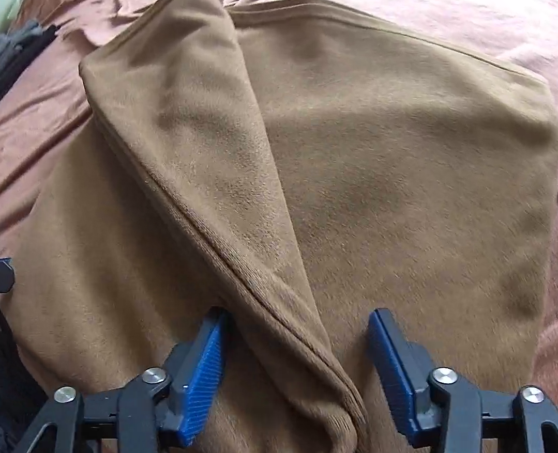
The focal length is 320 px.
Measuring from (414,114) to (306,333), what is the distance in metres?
0.129

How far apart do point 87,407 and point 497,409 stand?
0.113 meters

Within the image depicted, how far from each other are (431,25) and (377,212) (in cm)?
21.1

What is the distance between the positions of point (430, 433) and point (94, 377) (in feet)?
0.452

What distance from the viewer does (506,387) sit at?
0.104m

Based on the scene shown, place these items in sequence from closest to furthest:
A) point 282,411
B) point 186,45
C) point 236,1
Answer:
1. point 282,411
2. point 186,45
3. point 236,1

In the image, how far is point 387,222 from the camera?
14.3cm

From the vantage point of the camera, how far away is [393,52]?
193 millimetres

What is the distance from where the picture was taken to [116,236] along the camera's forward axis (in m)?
0.159

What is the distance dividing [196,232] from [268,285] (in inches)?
1.31

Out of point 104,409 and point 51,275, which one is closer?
point 104,409

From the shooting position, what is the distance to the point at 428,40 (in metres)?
0.196

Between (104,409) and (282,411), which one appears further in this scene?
(282,411)

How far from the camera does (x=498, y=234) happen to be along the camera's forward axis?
0.136 m

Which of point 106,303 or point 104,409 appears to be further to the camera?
point 106,303

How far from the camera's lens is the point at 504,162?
5.92 inches

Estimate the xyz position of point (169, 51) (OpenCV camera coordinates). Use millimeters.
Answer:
(-74, -116, 192)

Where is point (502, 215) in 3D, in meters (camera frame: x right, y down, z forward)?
(0.111, -0.007, 0.140)

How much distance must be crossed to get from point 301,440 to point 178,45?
0.230m

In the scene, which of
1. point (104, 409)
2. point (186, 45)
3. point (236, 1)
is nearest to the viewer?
point (104, 409)

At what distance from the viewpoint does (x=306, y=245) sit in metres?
0.145

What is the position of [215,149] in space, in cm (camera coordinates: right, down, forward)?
(-2.9, -3.5, 15.0)

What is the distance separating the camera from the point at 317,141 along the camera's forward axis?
165 mm
